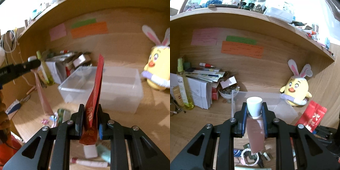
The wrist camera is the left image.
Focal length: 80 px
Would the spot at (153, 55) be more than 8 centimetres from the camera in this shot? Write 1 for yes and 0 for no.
1
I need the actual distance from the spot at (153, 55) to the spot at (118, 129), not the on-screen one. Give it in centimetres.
30.4 centimetres
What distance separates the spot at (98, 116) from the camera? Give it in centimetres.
8.6 centimetres
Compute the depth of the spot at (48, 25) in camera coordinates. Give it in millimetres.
378 millimetres
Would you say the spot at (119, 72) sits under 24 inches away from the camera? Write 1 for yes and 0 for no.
1
